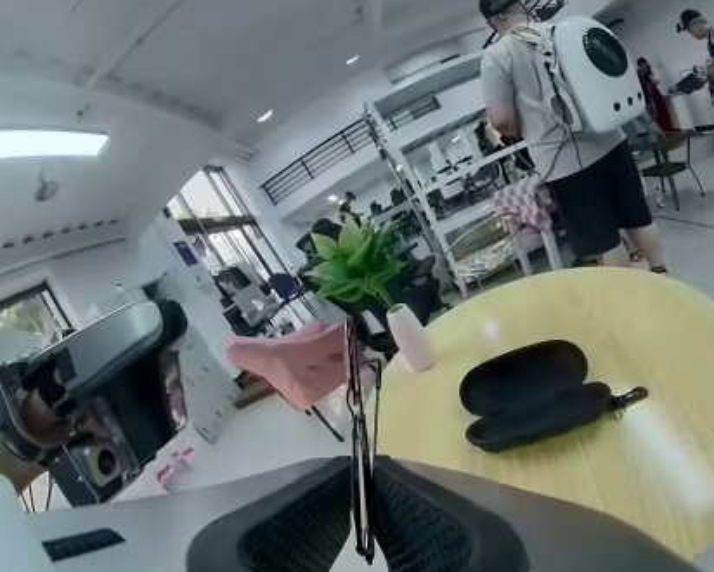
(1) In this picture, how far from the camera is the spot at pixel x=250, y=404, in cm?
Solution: That's 271.5 centimetres.
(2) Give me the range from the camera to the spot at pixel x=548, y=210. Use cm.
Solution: 131.9 centimetres, roughly.
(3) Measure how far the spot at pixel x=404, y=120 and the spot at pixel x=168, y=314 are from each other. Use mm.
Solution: Around 7288 millimetres.
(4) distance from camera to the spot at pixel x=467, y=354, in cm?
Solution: About 43.6 centimetres.
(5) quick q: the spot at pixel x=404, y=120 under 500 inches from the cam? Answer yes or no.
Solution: Yes.
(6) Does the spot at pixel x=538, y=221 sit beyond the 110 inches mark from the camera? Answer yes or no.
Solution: No.
